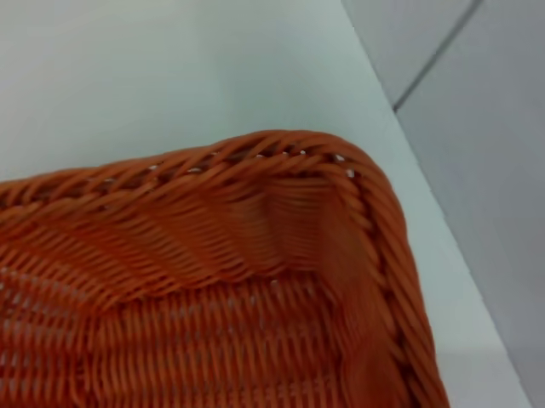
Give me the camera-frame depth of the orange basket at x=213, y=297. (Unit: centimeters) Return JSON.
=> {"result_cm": 30}
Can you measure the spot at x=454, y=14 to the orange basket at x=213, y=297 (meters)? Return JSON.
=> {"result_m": 0.20}
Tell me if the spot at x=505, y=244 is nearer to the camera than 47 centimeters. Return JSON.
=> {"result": true}
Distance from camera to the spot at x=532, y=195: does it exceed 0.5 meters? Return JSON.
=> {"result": false}
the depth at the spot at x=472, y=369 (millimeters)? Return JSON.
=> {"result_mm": 326}
